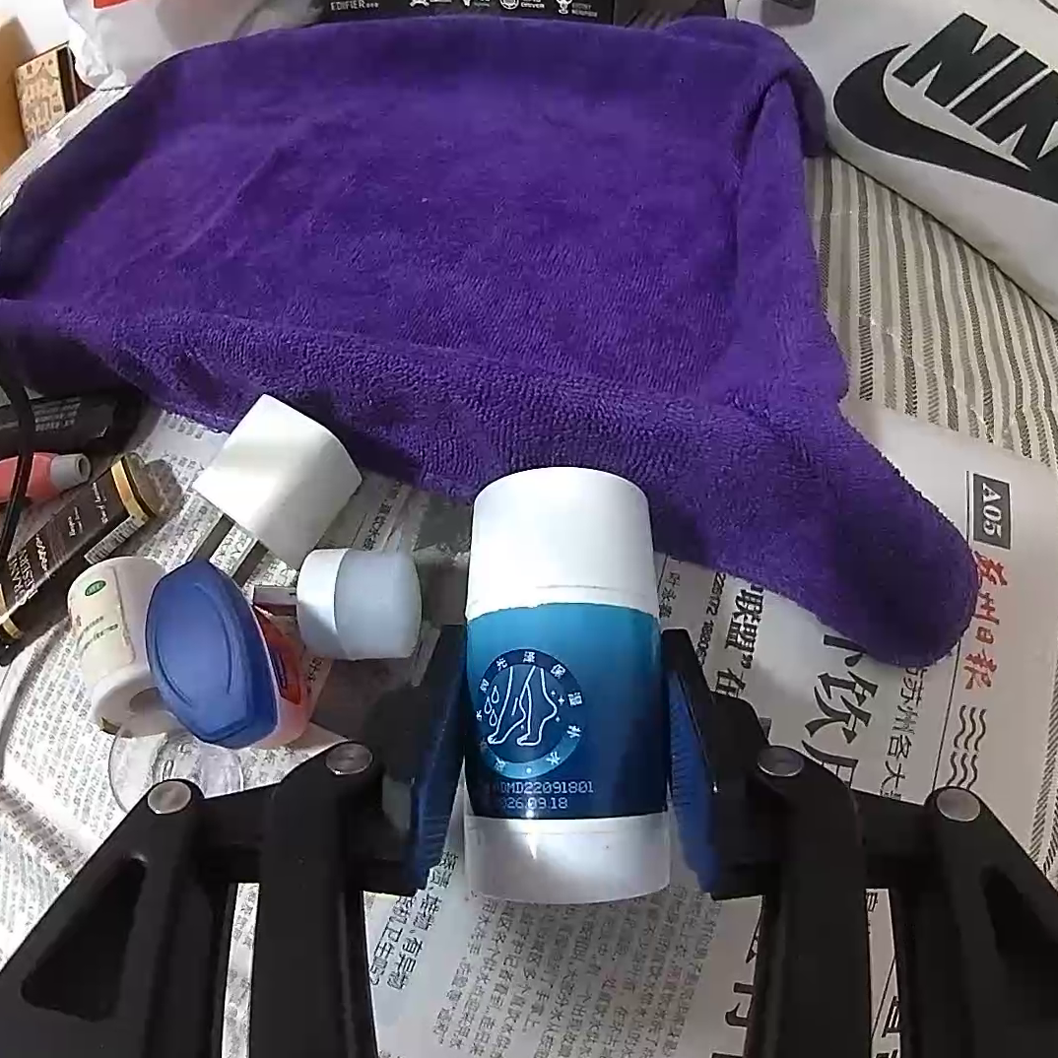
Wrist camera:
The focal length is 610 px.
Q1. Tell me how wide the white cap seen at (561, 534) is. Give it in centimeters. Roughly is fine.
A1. 3 cm.

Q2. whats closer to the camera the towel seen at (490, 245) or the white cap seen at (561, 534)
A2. The white cap.

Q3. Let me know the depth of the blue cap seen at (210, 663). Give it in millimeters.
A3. 90 mm.

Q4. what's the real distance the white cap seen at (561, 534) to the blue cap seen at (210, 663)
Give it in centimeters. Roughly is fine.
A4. 7 cm.

